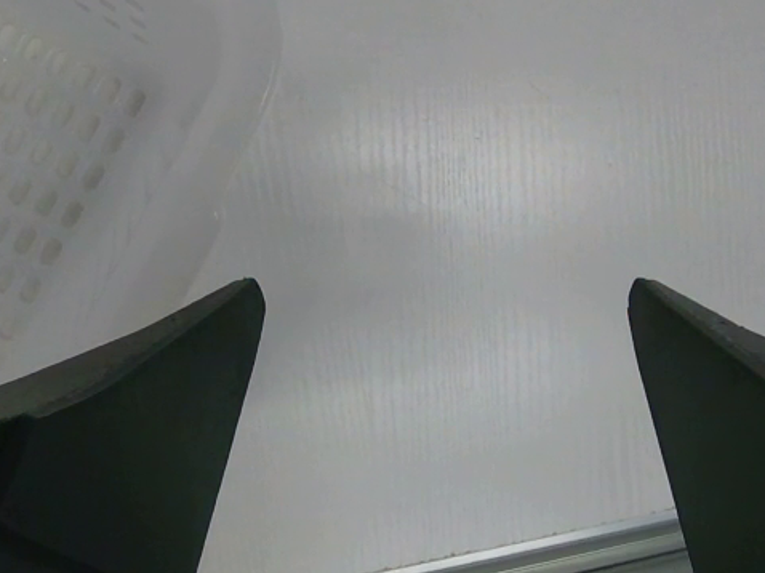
Laterally, the white basket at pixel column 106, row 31 lies away from the gripper tips by 4.5 inches to the left.
Depth-wise, along the approach, the white basket lies in front of the fingers by 4.4 inches.
